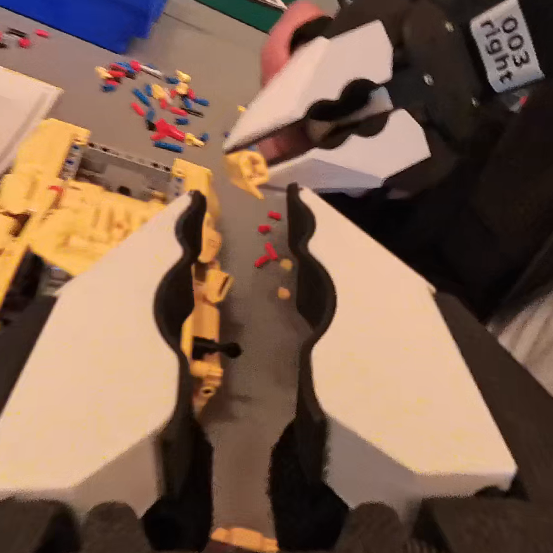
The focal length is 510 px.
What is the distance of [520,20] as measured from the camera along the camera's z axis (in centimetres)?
22.8

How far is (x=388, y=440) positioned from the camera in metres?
0.071

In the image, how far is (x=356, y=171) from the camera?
199 mm

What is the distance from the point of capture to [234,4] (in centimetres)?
78.9

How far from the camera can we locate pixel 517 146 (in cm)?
34.1

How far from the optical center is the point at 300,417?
0.267ft

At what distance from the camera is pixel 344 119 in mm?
226

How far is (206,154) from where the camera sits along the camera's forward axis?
43.8 centimetres
